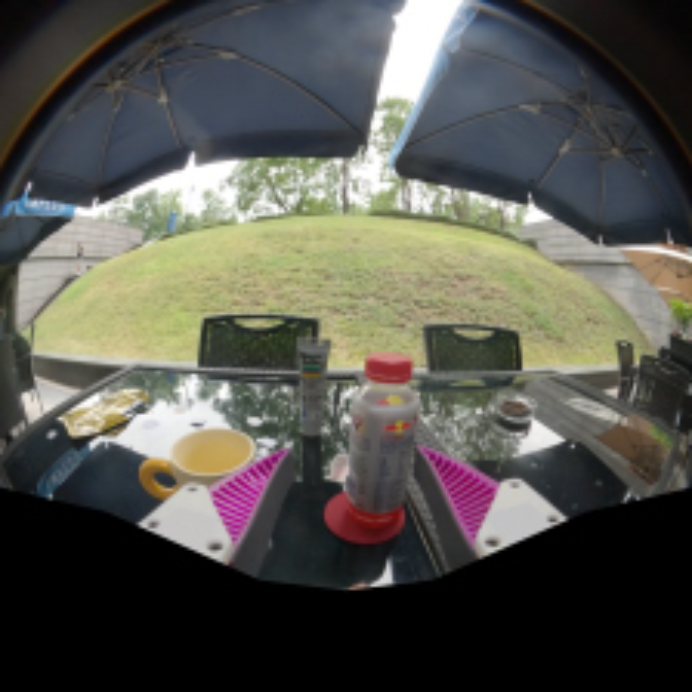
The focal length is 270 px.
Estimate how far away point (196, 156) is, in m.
1.332
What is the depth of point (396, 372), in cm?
21.6
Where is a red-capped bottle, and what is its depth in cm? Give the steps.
Pixel: (384, 412)
Edge pixels: (349, 438), (411, 441)
Apparent span = sqrt((411 - 349)**2 + (441 - 438)**2) = 62 px
Physical span ~ 5.3 cm
Depth = focal length * physical span / apparent span = 270 * 5.3 / 62 = 23.1 cm
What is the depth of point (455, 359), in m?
0.941
